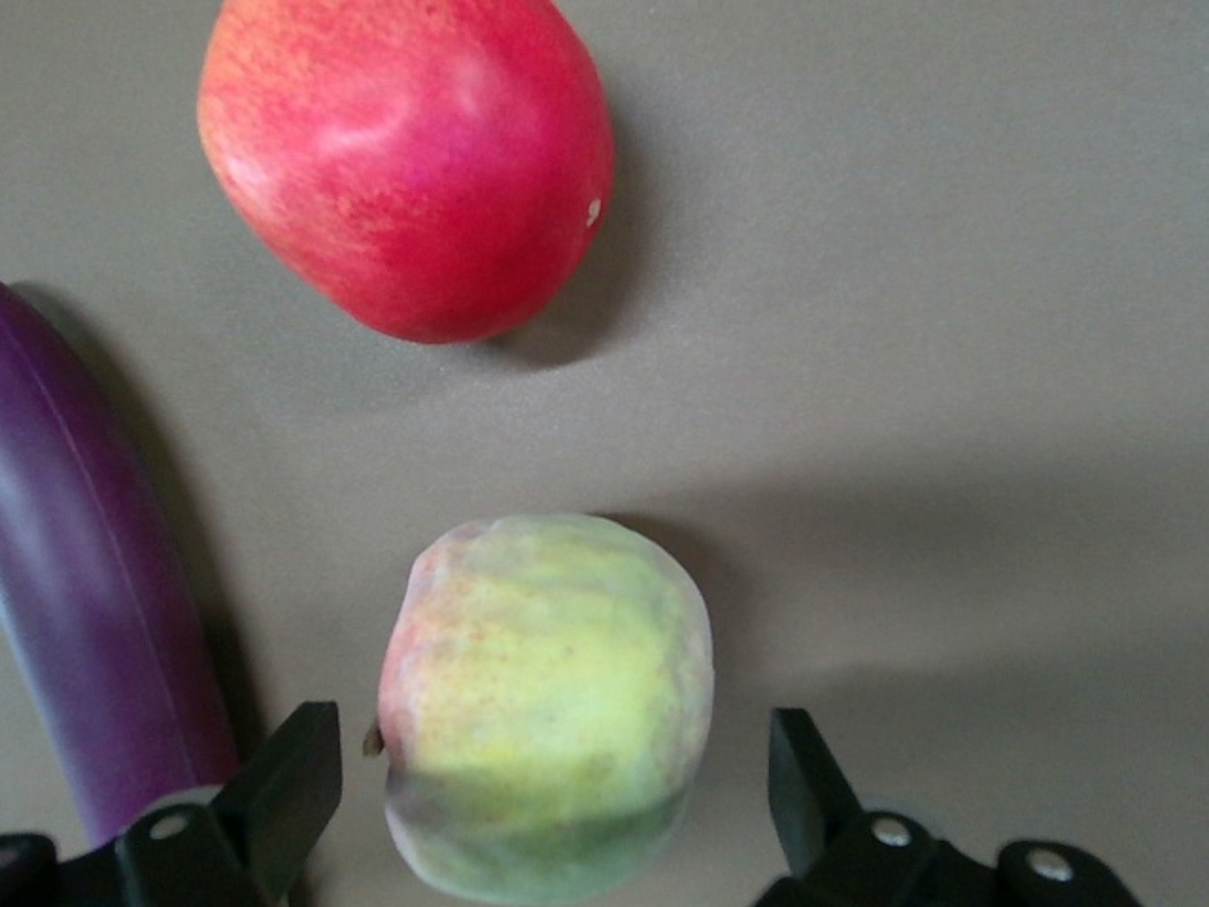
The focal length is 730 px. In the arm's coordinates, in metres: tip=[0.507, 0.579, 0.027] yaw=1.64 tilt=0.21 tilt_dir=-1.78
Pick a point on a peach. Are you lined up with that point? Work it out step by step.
Peach: pixel (544, 701)
Spot straight below the gripper: (561, 722)
Offset right in the picture ≈ 0.006 m, after correcting for the viewing angle (in raw pixels, the point is left of the landing spot)
Offset up in the picture ≈ 0.020 m
Picture right, in the arm's axes = (cos(yaw), sin(yaw)) = (cos(1.64), sin(1.64)) = (-0.069, 0.998)
Picture up, in the arm's axes = (-sin(yaw), cos(yaw)) = (-0.998, -0.069)
Move = offset right × picture right + offset up × picture up = 0.006 × (-0.069, 0.998) + 0.020 × (-0.998, -0.069) = (-0.020, 0.005) m
New position = tip + move = (0.507, 0.579) + (-0.020, 0.005) = (0.487, 0.584) m
Length of the move = √((-0.020)² + 0.005²) = 0.021 m
Lined up (within 0.02 m)? 0.021 ≥ 0.02, so no
